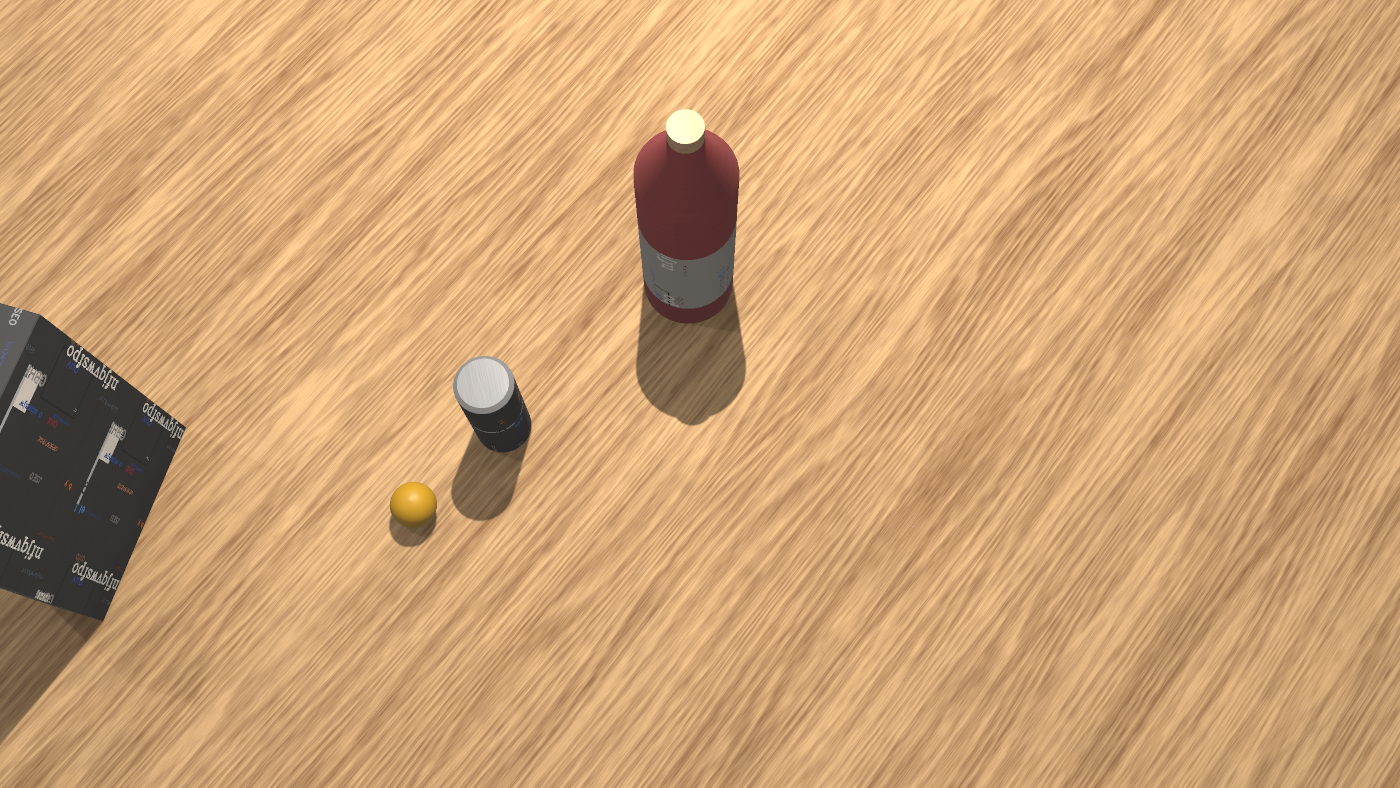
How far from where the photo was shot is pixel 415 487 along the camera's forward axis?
1223 mm

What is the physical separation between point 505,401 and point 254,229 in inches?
15.00

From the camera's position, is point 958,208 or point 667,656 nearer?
point 667,656

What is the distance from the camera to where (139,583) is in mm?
1234

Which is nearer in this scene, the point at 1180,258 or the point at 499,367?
the point at 499,367

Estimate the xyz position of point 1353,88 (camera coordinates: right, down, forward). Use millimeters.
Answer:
(681, -319, 1394)

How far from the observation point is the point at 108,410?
3.707 feet

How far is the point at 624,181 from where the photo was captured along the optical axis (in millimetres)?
1360

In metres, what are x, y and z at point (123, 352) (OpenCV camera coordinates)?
(-0.562, -0.040, 1.303)

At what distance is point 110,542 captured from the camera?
1.196 metres

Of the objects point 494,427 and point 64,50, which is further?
point 64,50

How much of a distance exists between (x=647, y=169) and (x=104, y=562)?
60.2 cm

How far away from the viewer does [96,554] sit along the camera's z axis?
46.33 inches

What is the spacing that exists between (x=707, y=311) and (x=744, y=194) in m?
0.143

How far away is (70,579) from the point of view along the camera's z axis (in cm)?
114.5

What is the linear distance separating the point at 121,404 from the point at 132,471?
80mm

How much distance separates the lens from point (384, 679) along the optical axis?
1.208 metres

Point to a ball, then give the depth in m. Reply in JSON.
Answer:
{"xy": [413, 504], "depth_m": 1.214}
